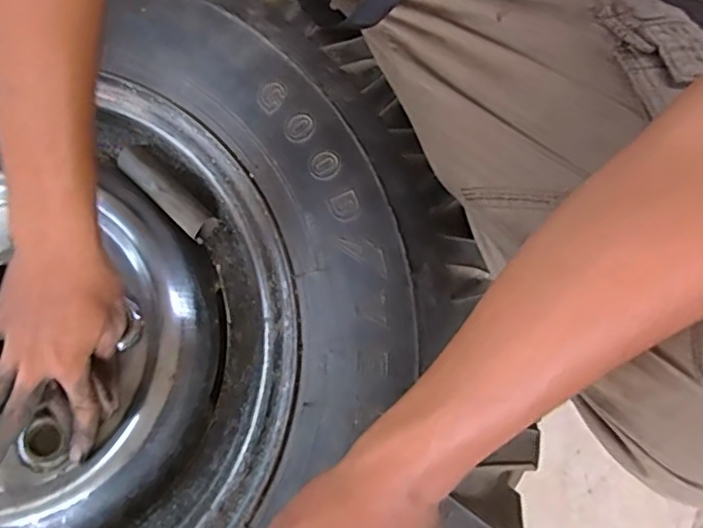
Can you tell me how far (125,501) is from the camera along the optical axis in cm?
41.3

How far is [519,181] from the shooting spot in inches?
14.48

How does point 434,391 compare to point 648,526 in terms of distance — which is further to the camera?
point 648,526

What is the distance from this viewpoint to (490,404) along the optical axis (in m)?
0.32

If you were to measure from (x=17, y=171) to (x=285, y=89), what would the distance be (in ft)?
0.69

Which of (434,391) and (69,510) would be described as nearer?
(434,391)

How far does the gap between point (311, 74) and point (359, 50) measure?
0.05 meters

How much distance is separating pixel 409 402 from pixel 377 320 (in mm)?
79

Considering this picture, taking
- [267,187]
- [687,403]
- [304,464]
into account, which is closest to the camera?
[687,403]

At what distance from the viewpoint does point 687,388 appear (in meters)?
0.33

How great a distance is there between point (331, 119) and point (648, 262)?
0.777ft

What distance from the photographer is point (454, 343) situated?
342mm

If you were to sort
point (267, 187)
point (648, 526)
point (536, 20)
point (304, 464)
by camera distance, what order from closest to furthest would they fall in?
1. point (536, 20)
2. point (304, 464)
3. point (267, 187)
4. point (648, 526)

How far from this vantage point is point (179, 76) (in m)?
0.44

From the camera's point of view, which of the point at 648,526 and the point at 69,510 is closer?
the point at 69,510

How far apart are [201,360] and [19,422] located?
0.14m

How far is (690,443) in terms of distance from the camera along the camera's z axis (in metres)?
0.33

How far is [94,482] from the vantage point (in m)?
0.40

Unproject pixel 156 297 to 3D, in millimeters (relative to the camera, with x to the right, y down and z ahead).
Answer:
(-154, 26, 441)

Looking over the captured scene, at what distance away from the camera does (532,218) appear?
1.202 feet

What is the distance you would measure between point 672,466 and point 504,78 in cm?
22.7

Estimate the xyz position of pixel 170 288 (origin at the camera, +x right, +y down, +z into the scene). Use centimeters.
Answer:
(-14.3, 1.9, 44.0)

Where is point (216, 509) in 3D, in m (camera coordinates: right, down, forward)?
(-0.095, 0.169, 0.409)
